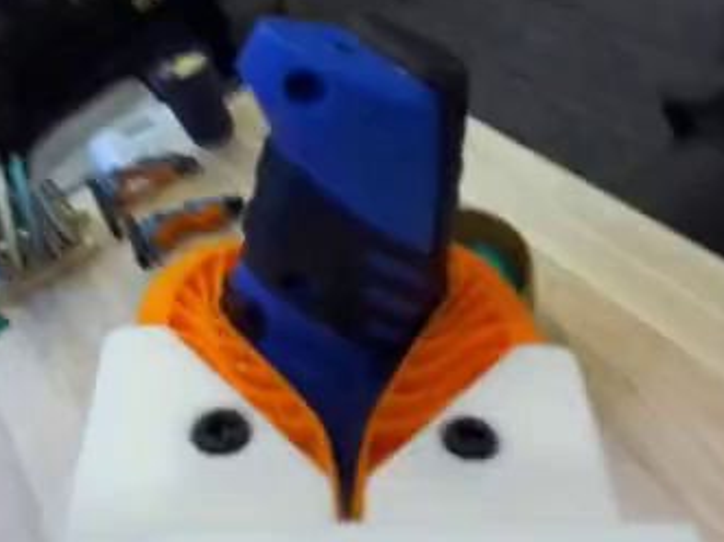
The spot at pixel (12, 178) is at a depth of 84.7 centimetres.
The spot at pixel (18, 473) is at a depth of 68.7 centimetres.
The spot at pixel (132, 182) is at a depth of 91.8 centimetres.
